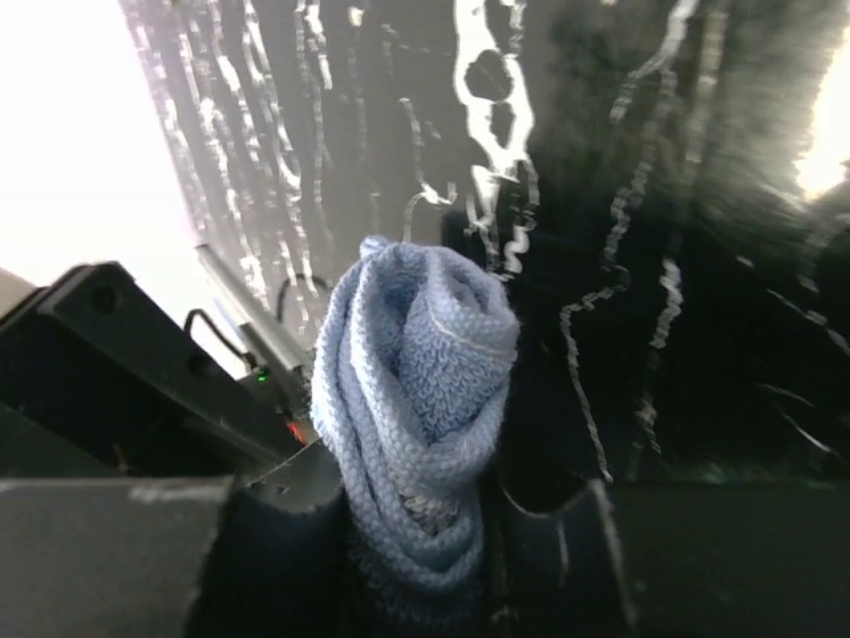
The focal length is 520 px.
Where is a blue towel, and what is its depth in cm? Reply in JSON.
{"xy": [417, 339], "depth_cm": 9.5}
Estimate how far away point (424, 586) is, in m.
0.080
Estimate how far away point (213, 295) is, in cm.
65.0
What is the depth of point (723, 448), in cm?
10.0
